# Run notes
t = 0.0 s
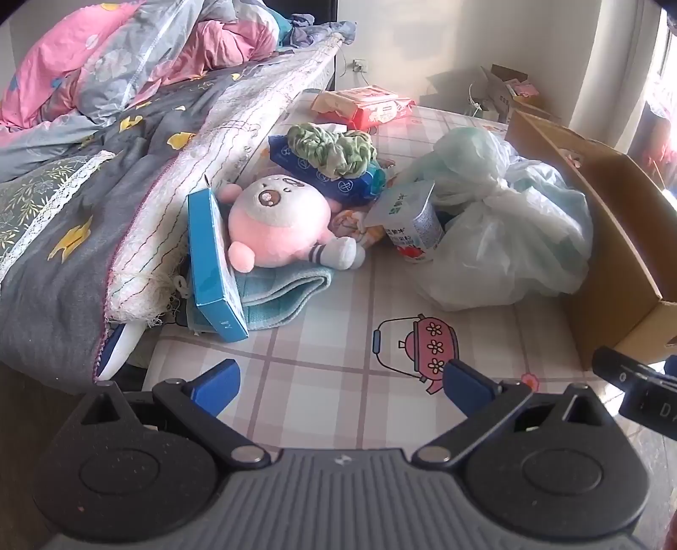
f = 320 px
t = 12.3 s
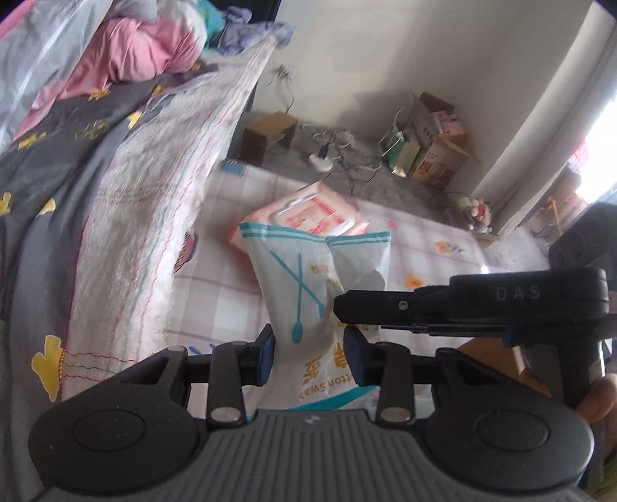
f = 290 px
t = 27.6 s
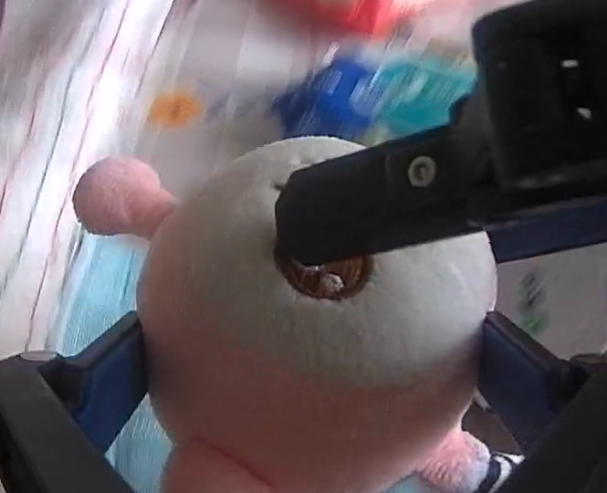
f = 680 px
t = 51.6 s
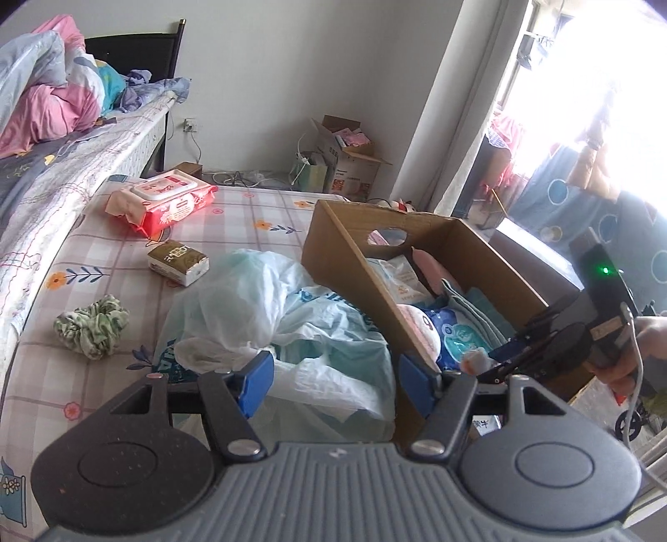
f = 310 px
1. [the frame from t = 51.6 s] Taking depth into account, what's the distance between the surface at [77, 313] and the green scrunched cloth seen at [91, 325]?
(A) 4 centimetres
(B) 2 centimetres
(A)
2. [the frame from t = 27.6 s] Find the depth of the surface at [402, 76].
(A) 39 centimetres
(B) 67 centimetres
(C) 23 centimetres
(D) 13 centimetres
(A)
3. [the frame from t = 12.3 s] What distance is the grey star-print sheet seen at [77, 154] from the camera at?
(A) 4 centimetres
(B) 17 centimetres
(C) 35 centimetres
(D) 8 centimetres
(C)
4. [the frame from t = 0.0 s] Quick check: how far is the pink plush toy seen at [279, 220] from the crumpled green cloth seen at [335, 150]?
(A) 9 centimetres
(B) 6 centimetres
(A)
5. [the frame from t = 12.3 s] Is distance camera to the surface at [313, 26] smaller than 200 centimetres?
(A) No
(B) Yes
(B)
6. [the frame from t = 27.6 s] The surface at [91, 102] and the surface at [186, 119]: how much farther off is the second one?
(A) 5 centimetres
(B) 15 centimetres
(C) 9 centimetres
(C)
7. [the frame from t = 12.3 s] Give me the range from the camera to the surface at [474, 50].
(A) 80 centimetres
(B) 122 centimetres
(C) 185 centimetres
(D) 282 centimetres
(B)
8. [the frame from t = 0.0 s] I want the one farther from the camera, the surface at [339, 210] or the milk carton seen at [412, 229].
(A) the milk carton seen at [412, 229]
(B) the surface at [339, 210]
(B)
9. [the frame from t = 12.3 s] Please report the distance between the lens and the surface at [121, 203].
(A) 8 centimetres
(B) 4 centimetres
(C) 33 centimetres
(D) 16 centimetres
(C)
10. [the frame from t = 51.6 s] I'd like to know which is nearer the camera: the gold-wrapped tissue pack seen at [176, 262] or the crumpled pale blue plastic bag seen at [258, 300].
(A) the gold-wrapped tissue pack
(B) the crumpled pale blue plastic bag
(B)
